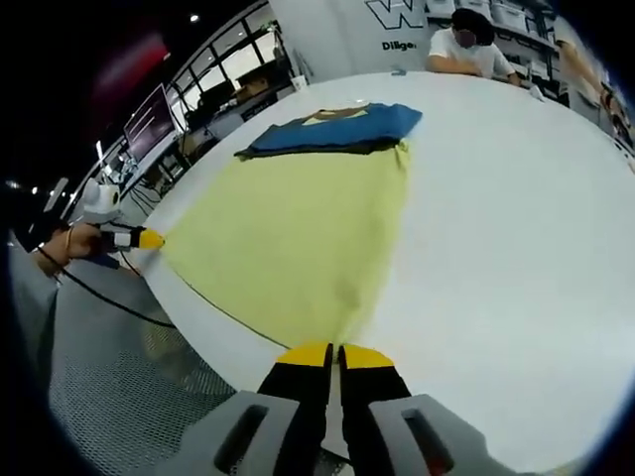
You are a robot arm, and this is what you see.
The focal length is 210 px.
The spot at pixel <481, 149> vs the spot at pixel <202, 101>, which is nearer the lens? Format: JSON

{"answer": "spot at pixel <481, 149>"}

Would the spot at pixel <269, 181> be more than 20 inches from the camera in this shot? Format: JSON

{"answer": false}

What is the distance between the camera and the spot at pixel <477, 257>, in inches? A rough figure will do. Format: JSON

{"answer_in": 5}

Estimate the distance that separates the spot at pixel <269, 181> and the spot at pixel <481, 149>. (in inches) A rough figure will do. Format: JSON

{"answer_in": 12}

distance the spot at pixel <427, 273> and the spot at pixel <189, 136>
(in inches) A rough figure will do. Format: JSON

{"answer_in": 127}

